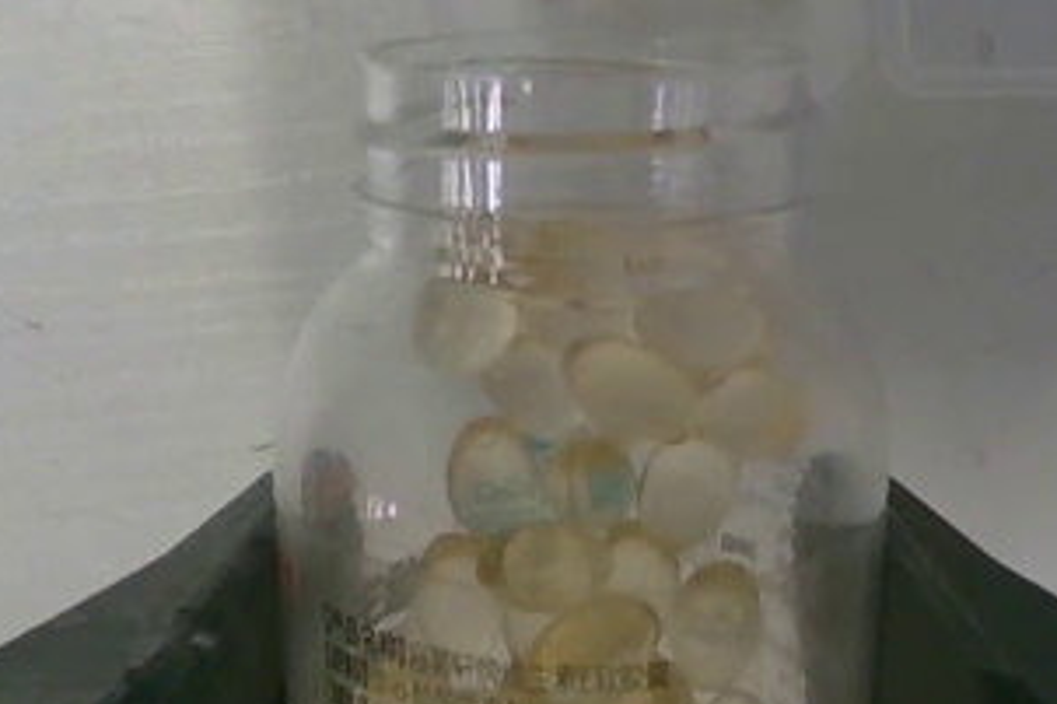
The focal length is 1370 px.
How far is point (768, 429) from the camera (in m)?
0.102
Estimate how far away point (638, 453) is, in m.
0.099
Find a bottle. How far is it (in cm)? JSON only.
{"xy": [579, 478], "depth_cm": 9.9}
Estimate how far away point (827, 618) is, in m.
0.107
